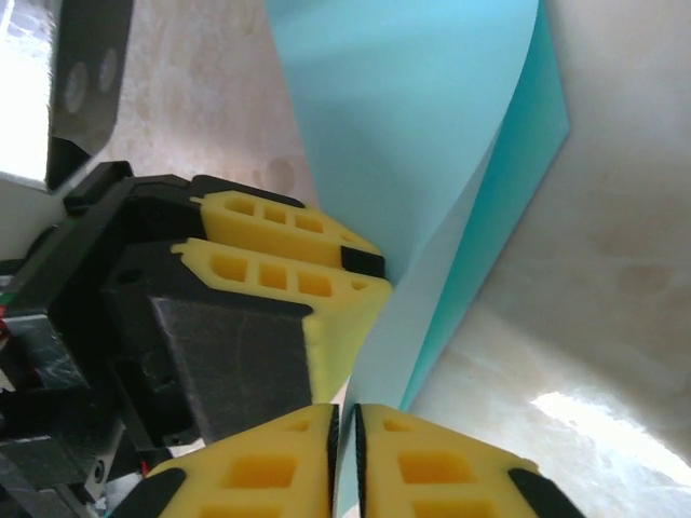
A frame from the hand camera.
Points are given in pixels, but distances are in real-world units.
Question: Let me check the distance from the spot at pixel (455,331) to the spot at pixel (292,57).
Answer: 5.1 inches

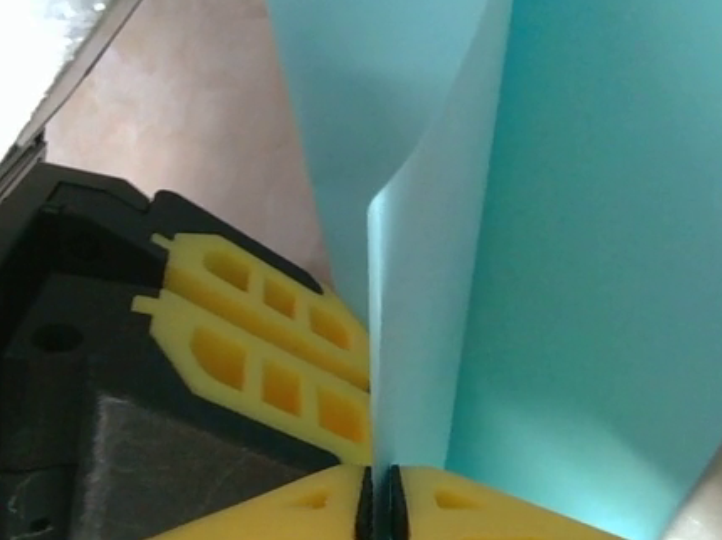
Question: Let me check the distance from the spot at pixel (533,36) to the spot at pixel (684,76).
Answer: 1.1 inches

